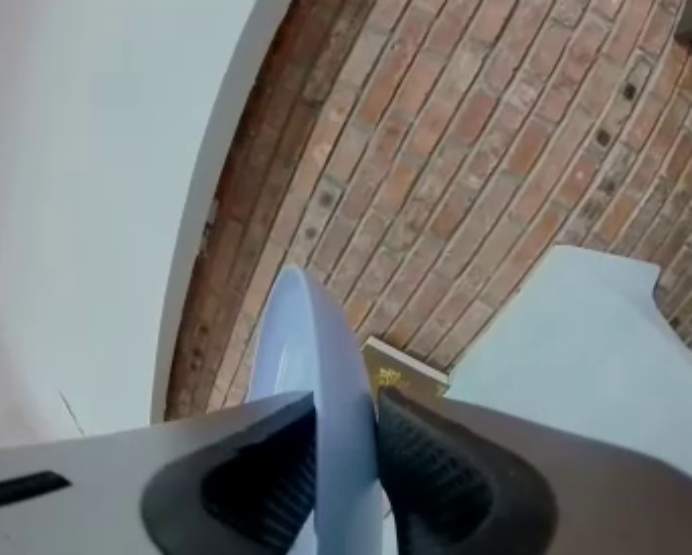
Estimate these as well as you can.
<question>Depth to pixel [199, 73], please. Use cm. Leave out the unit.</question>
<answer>42.5</answer>
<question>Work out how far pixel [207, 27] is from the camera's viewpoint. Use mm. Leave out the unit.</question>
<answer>386</answer>
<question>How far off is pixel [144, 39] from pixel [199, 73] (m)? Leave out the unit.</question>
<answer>0.162</answer>
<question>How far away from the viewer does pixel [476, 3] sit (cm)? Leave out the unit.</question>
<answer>38.9</answer>
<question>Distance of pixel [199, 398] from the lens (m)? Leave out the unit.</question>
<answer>1.042</answer>
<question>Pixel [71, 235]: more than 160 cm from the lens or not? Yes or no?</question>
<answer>no</answer>
